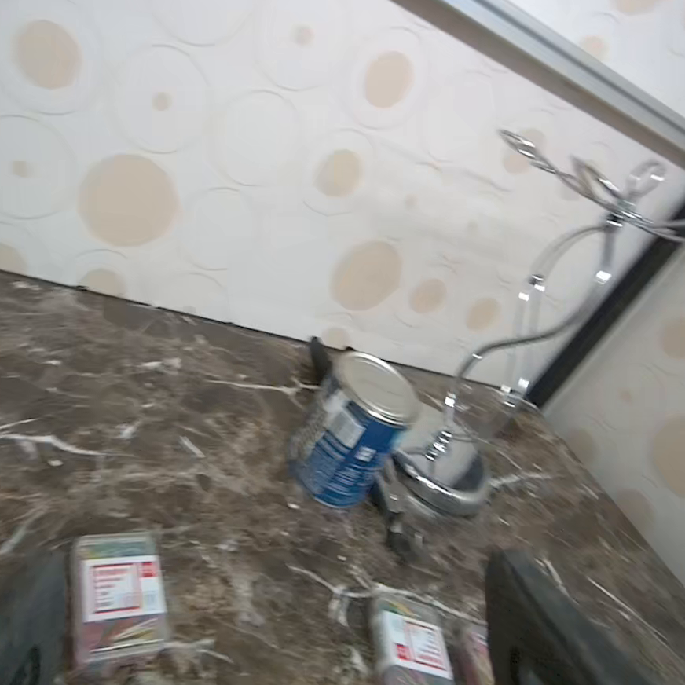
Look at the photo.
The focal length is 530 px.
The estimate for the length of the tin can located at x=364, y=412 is 13.0 cm.
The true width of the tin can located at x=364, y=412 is 7.5 cm.
